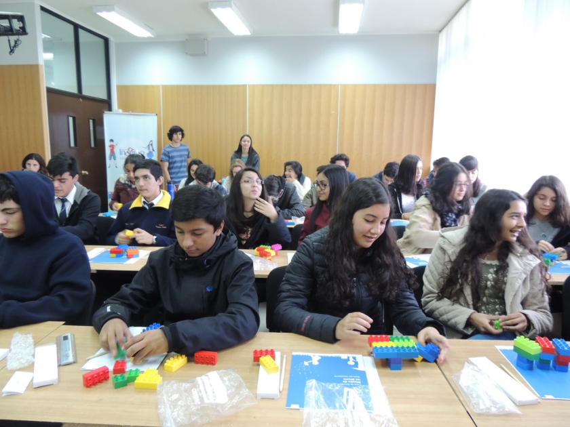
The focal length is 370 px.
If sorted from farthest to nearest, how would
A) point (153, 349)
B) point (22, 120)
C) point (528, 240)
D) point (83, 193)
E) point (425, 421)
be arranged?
1. point (22, 120)
2. point (83, 193)
3. point (528, 240)
4. point (153, 349)
5. point (425, 421)

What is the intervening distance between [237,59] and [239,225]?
554 centimetres

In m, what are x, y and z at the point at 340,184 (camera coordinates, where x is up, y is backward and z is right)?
(0.24, -3.09, 0.46)

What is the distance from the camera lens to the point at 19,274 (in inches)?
70.0

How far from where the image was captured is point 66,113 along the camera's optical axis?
670cm

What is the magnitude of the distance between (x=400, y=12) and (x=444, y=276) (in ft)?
18.1

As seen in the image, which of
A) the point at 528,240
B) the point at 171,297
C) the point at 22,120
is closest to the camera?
the point at 171,297

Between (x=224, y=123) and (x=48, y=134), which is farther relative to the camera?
(x=224, y=123)

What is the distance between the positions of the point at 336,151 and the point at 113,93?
16.2 feet

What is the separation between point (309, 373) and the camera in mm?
1271

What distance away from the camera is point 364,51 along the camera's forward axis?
7344 millimetres

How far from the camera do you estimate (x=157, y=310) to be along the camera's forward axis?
197 cm

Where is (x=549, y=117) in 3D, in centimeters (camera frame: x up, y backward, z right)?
(89, -345, 244)

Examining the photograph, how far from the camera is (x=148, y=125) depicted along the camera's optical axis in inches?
297

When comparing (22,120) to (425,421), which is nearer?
(425,421)

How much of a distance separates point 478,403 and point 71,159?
3.41 meters

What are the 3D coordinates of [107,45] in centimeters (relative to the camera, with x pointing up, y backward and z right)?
(353, -784, -372)

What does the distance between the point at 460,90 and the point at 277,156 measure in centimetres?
365

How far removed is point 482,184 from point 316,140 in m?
3.73

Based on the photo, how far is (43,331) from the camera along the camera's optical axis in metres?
1.55

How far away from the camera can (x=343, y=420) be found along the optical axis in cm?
105

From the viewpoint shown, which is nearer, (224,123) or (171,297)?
(171,297)

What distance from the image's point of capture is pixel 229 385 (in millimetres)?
1188
